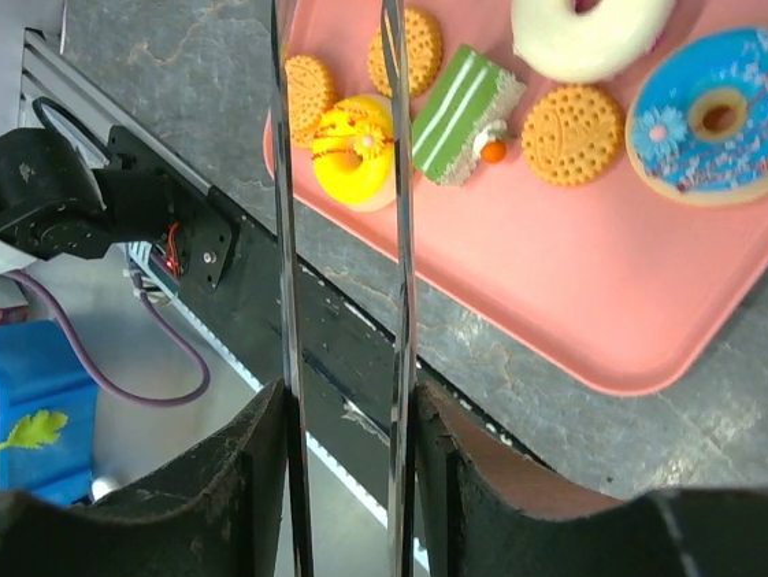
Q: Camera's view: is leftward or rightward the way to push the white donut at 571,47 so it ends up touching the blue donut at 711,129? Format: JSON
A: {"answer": "rightward"}
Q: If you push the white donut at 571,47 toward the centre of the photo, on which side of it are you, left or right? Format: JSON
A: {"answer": "right"}
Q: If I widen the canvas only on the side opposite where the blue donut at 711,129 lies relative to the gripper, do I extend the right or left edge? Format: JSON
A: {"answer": "left"}
